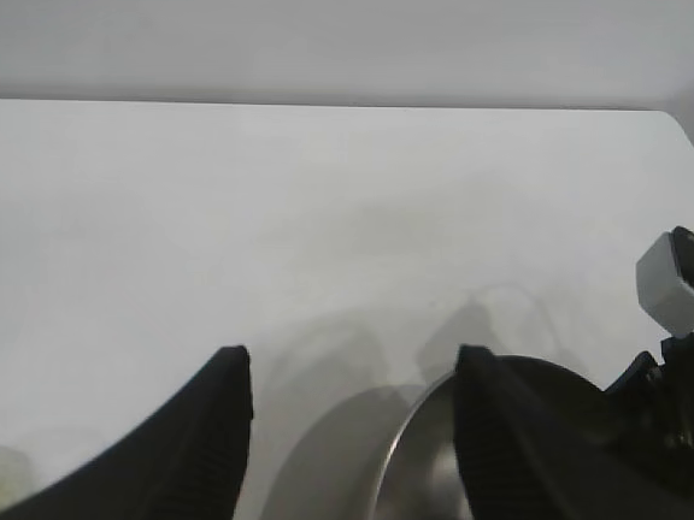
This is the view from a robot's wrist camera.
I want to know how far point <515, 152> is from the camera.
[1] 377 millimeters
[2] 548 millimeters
2
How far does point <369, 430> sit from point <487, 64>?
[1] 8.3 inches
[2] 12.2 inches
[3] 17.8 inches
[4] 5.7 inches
2
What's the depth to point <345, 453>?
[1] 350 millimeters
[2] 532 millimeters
1
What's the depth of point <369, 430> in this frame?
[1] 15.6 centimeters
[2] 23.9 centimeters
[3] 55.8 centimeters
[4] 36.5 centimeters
4
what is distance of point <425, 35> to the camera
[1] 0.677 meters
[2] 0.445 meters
2
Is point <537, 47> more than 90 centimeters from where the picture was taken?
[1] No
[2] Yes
1
